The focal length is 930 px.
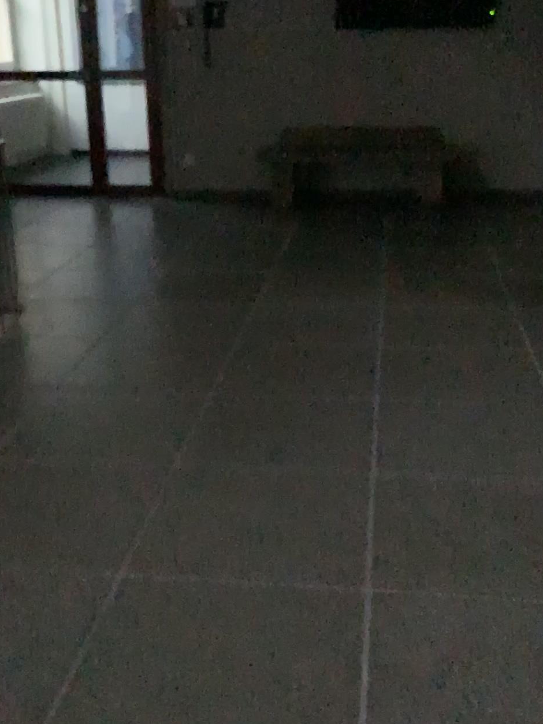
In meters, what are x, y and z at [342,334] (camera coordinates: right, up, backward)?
(0.34, 0.13, -4.52)

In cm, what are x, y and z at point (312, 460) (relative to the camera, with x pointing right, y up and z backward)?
(14, -34, -326)

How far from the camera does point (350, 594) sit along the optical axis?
249 cm

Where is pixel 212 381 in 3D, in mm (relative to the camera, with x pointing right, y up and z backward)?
(-253, -85, -3972)

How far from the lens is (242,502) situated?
2.98 metres

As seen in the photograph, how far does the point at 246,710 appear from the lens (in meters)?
2.07

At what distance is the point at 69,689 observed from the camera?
2.15m

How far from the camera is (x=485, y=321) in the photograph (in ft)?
15.3

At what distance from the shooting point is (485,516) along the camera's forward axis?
9.37 ft

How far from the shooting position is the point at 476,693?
2118 millimetres

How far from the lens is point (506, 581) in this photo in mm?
2530

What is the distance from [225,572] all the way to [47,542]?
0.56 m

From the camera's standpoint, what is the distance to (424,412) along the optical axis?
3612 millimetres

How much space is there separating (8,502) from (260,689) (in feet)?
3.97
